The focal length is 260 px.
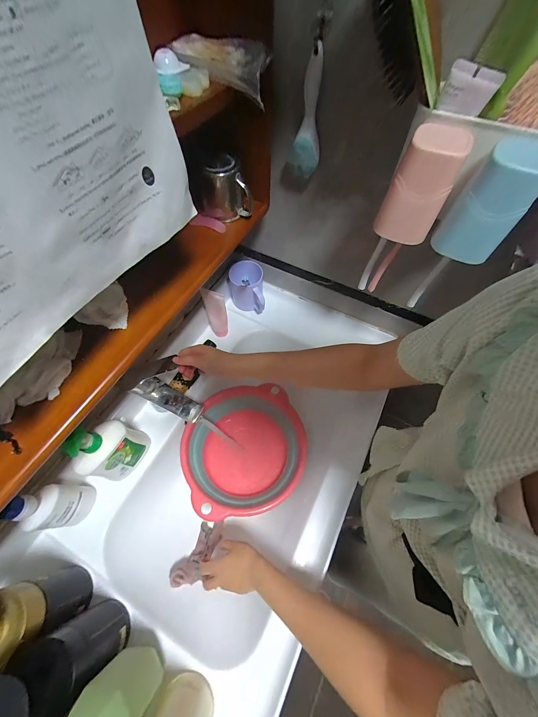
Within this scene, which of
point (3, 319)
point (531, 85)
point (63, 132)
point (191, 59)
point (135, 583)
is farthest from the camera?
point (135, 583)

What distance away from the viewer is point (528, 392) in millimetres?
201

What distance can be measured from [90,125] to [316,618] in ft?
1.739

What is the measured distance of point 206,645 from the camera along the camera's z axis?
1.360 feet

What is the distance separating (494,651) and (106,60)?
47.3 centimetres

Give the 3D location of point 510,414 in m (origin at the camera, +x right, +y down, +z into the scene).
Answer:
(0.199, 0.046, 0.214)

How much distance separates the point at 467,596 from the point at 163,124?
17.94 inches

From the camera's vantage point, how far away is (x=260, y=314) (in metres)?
0.697

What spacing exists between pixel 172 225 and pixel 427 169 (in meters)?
0.262

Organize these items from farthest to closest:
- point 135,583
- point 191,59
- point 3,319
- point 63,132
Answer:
point 135,583 → point 191,59 → point 3,319 → point 63,132

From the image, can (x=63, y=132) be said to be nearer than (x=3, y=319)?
Yes

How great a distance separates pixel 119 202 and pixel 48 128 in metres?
0.063

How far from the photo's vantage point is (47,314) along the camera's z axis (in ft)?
0.696

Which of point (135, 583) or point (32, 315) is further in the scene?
point (135, 583)

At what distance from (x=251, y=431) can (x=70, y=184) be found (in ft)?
1.937

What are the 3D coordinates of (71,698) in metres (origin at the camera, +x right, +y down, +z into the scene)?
(-0.230, 0.396, 0.303)

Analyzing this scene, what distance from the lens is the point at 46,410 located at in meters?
0.298

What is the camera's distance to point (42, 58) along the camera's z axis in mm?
142

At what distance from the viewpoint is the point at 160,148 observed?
0.747ft

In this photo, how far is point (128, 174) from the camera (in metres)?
0.217

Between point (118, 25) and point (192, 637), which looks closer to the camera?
point (118, 25)

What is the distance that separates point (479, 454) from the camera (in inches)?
9.26

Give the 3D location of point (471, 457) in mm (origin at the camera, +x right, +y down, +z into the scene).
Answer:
(188, 91, 240)
